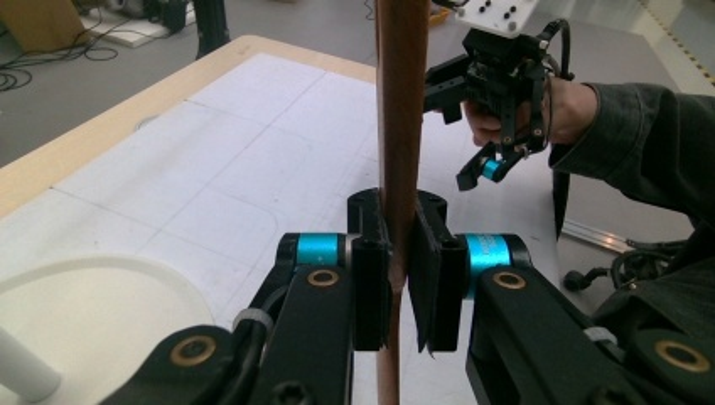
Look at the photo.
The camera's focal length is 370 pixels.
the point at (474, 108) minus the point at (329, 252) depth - 26.3 cm
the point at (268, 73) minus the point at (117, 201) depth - 22.7 cm
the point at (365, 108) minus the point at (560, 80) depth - 21.0 cm
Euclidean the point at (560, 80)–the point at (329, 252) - 34.3 cm
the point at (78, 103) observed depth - 153.7 cm
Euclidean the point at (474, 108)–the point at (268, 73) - 37.1 cm
